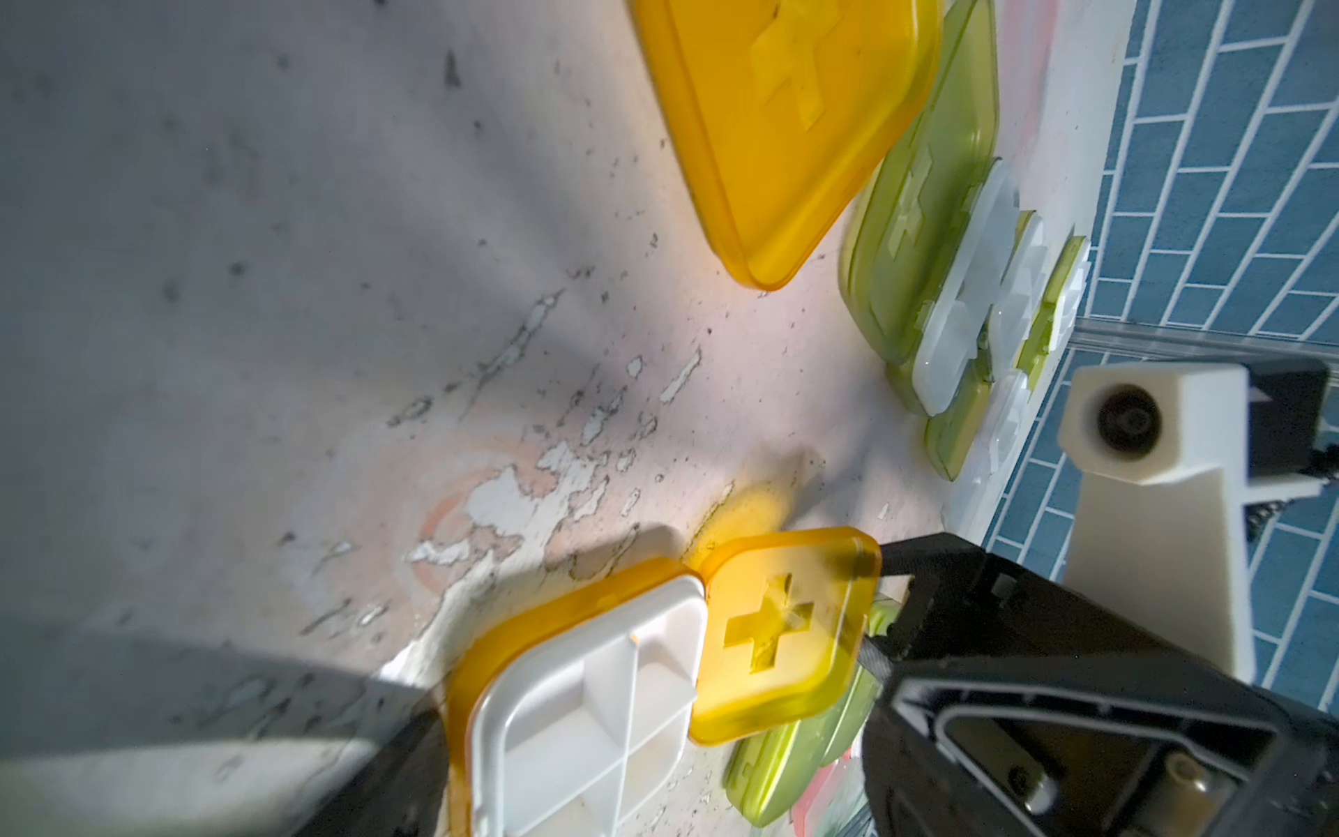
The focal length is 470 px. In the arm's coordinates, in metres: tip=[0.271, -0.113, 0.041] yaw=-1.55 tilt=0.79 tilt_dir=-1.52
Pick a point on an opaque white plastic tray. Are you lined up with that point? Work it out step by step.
Opaque white plastic tray: at (579, 736)
Where the gripper would land if lowered straight down: (612, 673)
Gap right in the image ≈ -0.007 m
Gap up in the image ≈ -0.016 m
Image right, in the arm's axes = (cos(yaw), sin(yaw)) = (cos(-1.55), sin(-1.55)) = (0.021, -1.000)
Image up, in the arm's axes = (-sin(yaw), cos(yaw)) = (1.000, 0.021)
Move = gap right × image right + gap up × image up = -0.007 × (0.021, -1.000) + (-0.016) × (1.000, 0.021) = (-0.016, 0.007) m
Target = tip + move = (0.271, -0.113) + (-0.016, 0.007) = (0.255, -0.106) m
Distance to move = √((-0.016)² + 0.007²) = 0.017 m
Lined up (within 0.02 m)? 0.017 < 0.02, so yes
